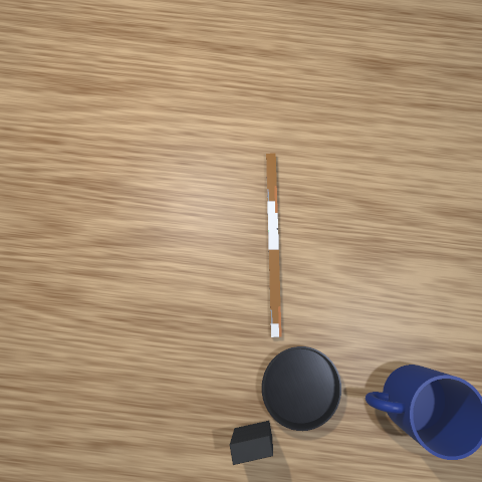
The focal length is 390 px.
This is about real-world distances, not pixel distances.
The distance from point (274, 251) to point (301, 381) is 15.2 centimetres.
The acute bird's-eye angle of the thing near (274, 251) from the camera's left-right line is 89 deg.
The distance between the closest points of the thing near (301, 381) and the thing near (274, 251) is 1.5 centimetres.
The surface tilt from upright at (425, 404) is 90 deg.
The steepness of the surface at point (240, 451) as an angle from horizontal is 0 deg.
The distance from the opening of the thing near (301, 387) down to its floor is 1.5 centimetres.
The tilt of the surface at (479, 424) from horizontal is 90 deg.
